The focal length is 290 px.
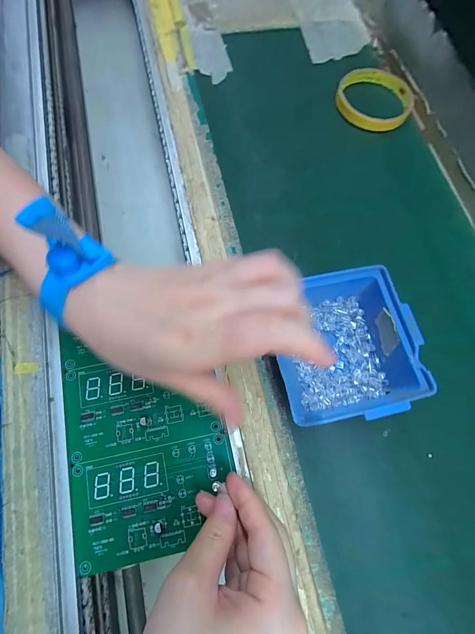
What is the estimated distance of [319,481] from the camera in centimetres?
20.4

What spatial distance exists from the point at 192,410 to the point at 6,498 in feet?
0.486

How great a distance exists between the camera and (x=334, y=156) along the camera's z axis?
1.117 ft

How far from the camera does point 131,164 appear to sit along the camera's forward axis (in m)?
0.499

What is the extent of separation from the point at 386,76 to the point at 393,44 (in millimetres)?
44

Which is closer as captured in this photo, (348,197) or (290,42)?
(348,197)

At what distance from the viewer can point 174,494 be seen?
0.202 meters

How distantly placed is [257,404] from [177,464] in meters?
0.079

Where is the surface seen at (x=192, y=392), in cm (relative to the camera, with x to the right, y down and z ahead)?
(-2.8, 4.8, 16.8)

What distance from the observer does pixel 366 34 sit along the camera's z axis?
41.2 centimetres

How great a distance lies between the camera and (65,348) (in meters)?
0.239

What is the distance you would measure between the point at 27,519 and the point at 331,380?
24.9 centimetres

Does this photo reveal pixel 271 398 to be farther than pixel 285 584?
Yes

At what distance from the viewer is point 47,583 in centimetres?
16.6

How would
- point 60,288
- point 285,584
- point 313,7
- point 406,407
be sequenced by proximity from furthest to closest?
point 313,7 → point 406,407 → point 60,288 → point 285,584

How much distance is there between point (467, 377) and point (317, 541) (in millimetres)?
181

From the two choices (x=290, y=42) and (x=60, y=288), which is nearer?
(x=60, y=288)

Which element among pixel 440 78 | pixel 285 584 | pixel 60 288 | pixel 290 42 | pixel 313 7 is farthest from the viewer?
pixel 313 7

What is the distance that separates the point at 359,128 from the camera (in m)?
0.350

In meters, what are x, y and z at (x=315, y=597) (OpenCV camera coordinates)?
(0.053, 0.192, 0.175)

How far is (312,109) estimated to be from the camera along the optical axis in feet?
1.190

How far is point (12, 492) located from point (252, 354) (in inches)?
8.29

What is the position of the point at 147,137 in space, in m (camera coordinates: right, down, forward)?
(-0.153, -0.291, 0.510)
